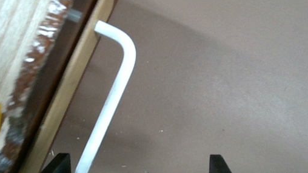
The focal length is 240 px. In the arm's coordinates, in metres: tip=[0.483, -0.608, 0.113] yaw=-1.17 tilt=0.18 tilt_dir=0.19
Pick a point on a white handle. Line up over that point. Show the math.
White handle: pixel (108, 111)
Where the gripper would land: (143, 138)
Error right in the picture ≈ -0.016 m
Error up in the picture ≈ 0.041 m
Picture right, in the arm's axes = (cos(yaw), sin(yaw)) = (cos(-1.17), sin(-1.17)) = (0.390, -0.921)
Picture up, in the arm's axes = (-sin(yaw), cos(yaw)) = (0.921, 0.390)
Move = error right · picture right + error up · picture up = -0.016 · (0.390, -0.921) + 0.041 · (0.921, 0.390) = (0.032, 0.031) m
Goal = tip + move = (0.483, -0.608) + (0.032, 0.031) = (0.515, -0.577) m
Distance to move = √(0.032² + 0.031²) = 0.045 m
Lined up to begin with (within 0.02 m)? 0.045 ≥ 0.02, so no
